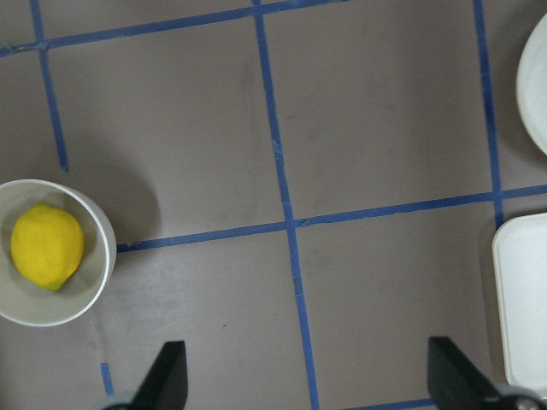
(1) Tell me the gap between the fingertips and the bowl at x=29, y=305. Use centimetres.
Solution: Around 38.4 cm to the bowl at x=29, y=305.
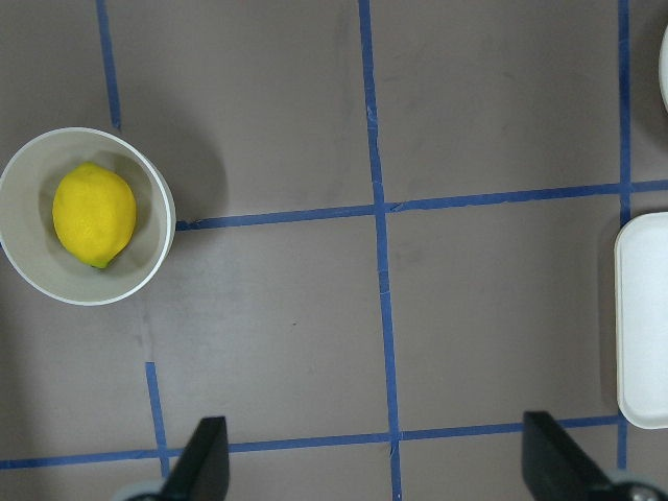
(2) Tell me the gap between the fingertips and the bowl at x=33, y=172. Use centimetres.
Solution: Around 40.7 cm to the bowl at x=33, y=172.
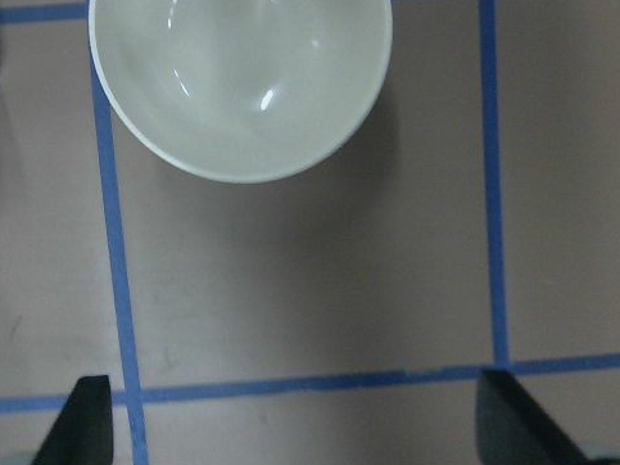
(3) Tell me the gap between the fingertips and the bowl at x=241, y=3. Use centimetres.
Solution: Around 25.2 cm to the bowl at x=241, y=3.
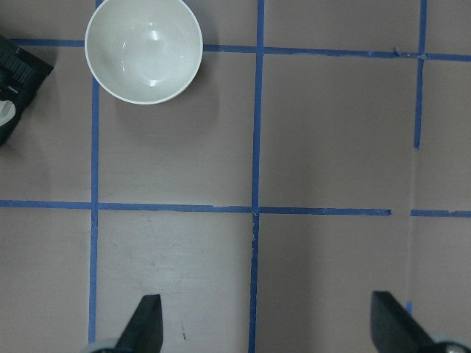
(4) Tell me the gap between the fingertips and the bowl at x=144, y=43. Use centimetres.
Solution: Around 44.7 cm to the bowl at x=144, y=43.
